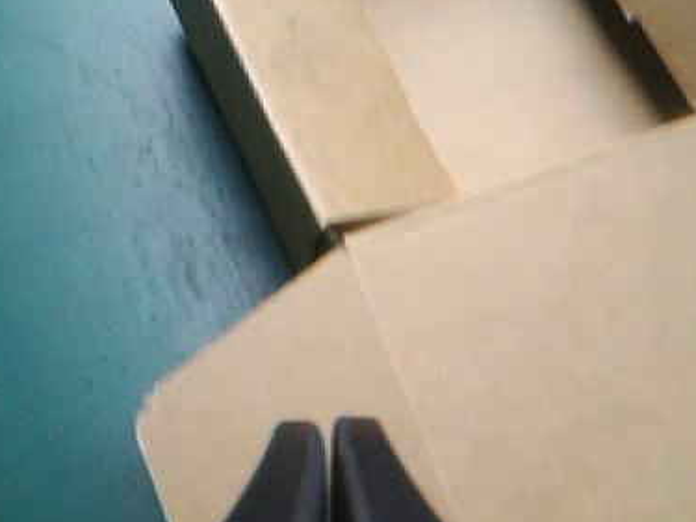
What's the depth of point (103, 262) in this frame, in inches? Estimated at 17.7 in.
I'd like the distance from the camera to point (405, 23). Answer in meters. Its depth is about 0.504 m.
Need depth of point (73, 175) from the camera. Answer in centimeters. That's 46.5 cm.
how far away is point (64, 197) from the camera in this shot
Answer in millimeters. Looks like 460 mm.
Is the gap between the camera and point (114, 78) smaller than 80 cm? Yes.
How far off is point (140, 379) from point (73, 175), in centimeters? ~11.4 cm
